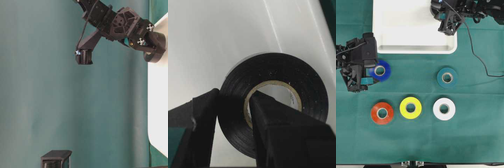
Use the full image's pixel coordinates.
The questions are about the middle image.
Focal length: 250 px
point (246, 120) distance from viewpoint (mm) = 148
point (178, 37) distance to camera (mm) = 197
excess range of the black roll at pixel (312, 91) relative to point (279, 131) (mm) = 64
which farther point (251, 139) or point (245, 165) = point (245, 165)
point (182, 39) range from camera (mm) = 198
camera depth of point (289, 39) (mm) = 204
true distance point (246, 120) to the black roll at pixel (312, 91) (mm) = 44
